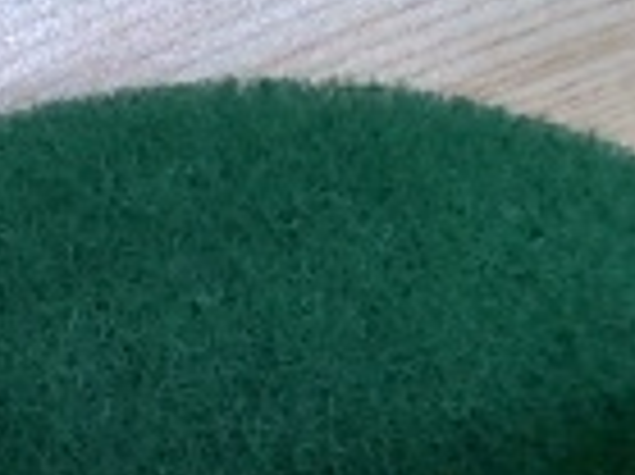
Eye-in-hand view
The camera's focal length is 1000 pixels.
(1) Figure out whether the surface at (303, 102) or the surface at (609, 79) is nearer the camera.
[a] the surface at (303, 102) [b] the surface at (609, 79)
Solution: [a]
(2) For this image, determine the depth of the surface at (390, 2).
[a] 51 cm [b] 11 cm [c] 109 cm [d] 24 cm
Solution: [b]
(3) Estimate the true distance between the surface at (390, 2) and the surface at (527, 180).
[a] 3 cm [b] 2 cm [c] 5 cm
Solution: [c]
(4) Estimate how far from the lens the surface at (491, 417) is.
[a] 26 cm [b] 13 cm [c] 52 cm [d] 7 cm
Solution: [d]
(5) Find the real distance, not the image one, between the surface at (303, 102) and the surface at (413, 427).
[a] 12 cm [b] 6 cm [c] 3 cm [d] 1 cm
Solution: [c]
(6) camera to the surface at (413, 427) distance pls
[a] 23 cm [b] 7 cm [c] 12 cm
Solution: [b]
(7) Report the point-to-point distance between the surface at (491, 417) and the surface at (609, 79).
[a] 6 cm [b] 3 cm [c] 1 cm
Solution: [a]
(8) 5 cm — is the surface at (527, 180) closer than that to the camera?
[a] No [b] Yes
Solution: [a]
